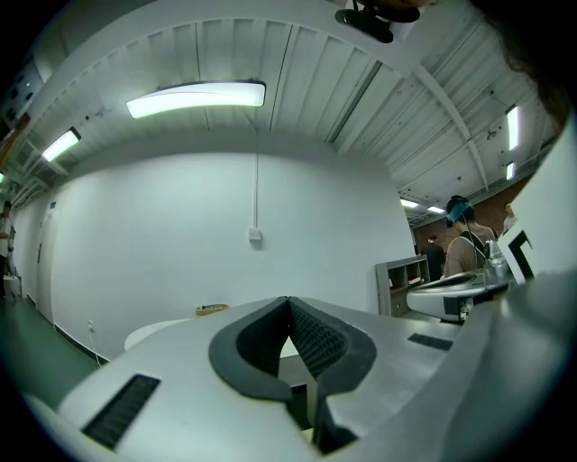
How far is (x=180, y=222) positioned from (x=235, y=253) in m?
0.62

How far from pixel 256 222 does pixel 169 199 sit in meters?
0.97

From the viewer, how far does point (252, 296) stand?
1008mm

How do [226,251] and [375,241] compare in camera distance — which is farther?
[375,241]

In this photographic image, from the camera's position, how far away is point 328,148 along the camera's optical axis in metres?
1.76

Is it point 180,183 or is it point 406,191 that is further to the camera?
point 406,191

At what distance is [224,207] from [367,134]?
80.71 inches

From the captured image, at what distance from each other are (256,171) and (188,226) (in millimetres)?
931

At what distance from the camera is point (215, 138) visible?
4.849 feet

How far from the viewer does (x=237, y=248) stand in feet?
3.68

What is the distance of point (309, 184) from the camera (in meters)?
1.59

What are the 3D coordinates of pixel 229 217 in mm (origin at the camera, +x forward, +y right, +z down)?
(1210, -553, -125)

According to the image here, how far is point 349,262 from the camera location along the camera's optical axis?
1.32 m

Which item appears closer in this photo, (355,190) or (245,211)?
(245,211)

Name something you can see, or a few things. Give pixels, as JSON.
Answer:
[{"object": "table", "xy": [141, 335]}]

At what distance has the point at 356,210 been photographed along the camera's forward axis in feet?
5.31

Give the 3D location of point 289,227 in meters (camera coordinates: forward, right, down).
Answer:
(1.308, 0.012, -0.024)

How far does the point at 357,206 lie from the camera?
1651mm
